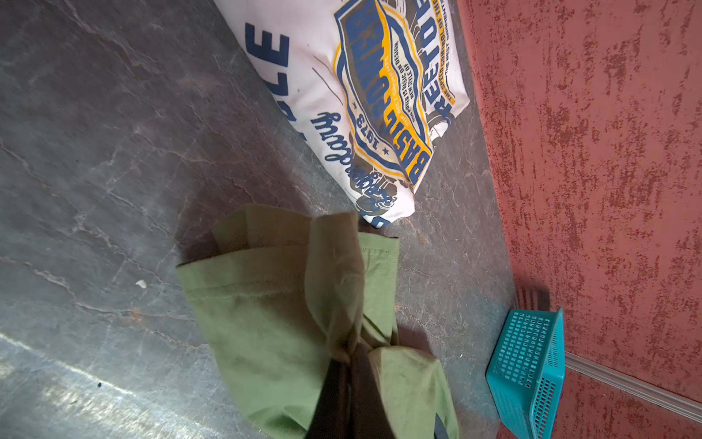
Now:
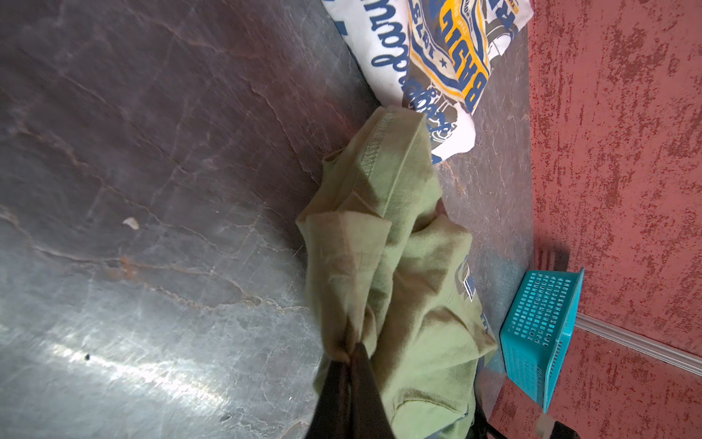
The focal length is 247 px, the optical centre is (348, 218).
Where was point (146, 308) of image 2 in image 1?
[145, 347]
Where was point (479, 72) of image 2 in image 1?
[422, 151]
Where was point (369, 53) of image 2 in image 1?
[323, 153]
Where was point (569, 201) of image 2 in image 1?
[539, 244]
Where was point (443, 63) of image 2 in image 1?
[385, 151]
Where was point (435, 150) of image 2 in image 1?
[382, 216]
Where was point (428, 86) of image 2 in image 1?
[370, 171]
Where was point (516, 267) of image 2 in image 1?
[497, 306]
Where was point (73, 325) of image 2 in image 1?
[93, 359]
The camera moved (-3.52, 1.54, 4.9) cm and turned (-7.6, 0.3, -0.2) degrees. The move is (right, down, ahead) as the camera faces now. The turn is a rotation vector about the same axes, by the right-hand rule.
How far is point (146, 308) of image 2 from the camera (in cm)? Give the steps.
Same point in image 1: (145, 347)
Lens distortion: small, but non-square pixels can throw off triangulation
Depth by eye ≈ 11.7 cm
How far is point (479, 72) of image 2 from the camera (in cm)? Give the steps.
Same point in image 1: (422, 151)
Lens distortion: small, but non-square pixels can throw off triangulation
Depth by eye ≈ 22.7 cm
